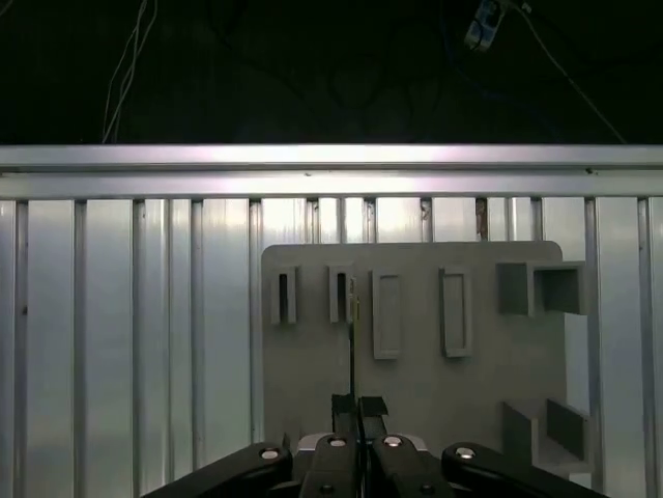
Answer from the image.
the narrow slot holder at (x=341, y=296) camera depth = 10 in
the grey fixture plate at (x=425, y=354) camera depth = 11 in
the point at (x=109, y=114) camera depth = 44 in
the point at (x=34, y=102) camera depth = 44 in
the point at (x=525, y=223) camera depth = 11 in
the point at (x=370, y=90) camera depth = 44 in
